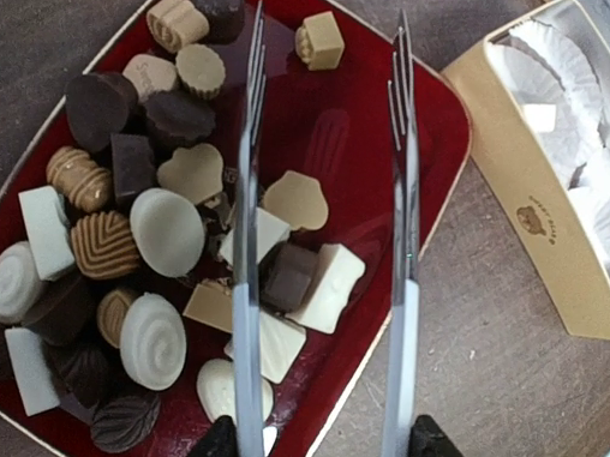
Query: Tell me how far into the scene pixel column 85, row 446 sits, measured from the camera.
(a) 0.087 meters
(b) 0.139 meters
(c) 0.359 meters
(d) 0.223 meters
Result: (b)
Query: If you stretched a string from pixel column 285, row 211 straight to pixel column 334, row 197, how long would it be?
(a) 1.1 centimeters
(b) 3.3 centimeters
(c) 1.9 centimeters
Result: (b)
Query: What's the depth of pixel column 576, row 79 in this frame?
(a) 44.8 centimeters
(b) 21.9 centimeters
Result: (b)
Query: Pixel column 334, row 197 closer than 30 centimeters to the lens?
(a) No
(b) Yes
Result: (b)
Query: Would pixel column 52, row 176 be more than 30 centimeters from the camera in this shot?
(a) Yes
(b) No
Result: (b)
